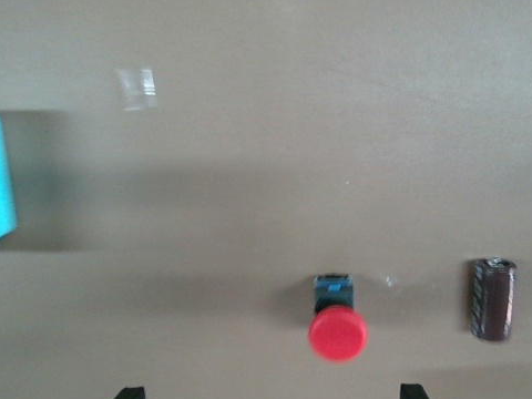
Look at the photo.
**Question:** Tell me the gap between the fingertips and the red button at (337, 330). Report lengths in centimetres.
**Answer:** 11.9

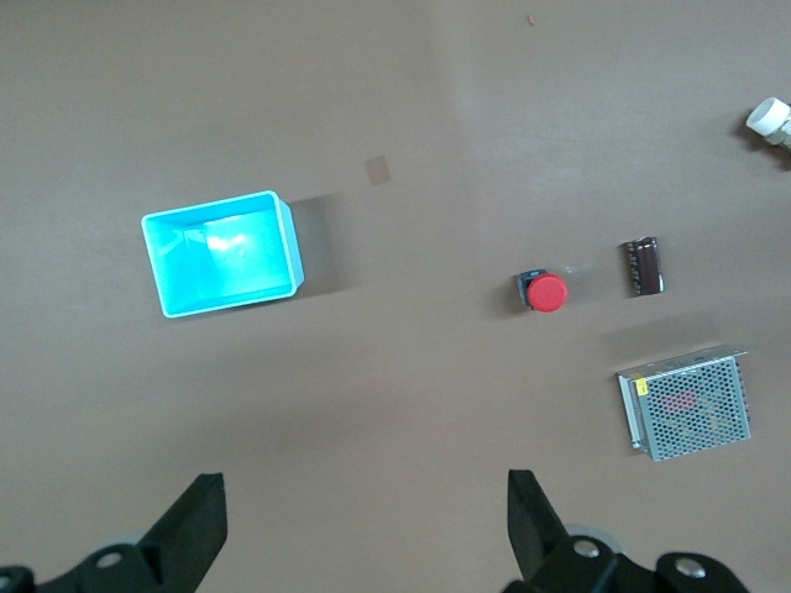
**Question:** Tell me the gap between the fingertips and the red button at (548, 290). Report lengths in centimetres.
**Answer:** 35.8

